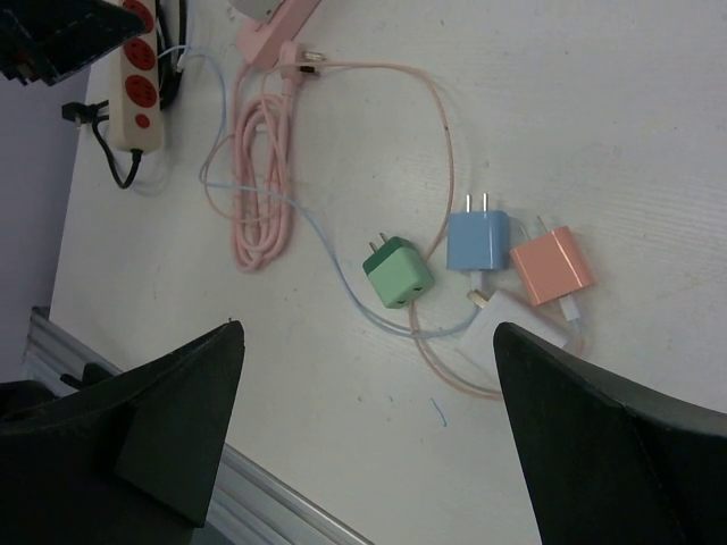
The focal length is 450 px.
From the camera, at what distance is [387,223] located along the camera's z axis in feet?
1.266

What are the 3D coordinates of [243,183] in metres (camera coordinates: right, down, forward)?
(-0.136, -0.102, 0.472)

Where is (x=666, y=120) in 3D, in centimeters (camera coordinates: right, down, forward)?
(18.7, -10.1, 28.2)

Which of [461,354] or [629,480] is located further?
[461,354]

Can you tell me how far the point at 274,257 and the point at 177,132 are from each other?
0.755 feet

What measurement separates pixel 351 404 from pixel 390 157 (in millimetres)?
221

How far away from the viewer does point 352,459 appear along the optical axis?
397mm

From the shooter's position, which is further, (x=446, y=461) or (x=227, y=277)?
(x=227, y=277)

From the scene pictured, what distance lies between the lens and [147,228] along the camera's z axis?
0.572 meters

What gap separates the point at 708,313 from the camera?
0.267m

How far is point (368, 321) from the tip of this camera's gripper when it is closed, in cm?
24.4

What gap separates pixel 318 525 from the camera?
0.412 meters

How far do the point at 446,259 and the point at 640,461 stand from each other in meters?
0.263

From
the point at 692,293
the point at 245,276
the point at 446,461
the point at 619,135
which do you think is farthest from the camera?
the point at 245,276

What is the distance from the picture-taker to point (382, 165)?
39.1cm

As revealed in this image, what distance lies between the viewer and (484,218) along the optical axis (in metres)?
0.312

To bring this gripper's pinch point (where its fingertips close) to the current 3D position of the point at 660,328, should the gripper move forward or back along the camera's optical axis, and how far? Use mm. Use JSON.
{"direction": "forward", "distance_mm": 130}

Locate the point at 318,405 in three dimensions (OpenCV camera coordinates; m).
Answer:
(-0.051, 0.118, 0.419)

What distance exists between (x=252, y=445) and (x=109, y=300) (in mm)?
319

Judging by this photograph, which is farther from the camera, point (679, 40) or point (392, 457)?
point (392, 457)

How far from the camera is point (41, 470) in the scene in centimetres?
5.7

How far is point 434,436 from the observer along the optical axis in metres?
0.357

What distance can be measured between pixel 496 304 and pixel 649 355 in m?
0.100

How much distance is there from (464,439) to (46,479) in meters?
0.322

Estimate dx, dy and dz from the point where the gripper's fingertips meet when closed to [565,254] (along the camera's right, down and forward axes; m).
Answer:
(0.125, -0.034, 0.136)

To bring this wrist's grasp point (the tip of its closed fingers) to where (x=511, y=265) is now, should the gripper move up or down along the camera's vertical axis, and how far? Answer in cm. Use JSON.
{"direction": "up", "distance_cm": 2.9}

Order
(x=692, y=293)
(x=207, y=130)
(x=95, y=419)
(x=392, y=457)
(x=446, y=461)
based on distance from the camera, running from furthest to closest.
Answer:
(x=207, y=130), (x=392, y=457), (x=446, y=461), (x=692, y=293), (x=95, y=419)
